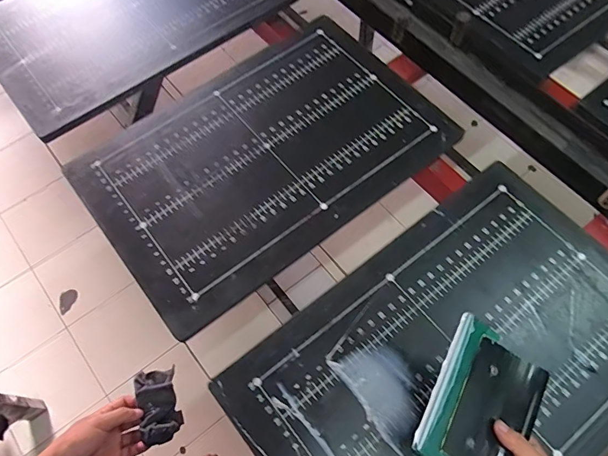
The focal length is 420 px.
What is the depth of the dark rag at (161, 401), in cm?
58.3
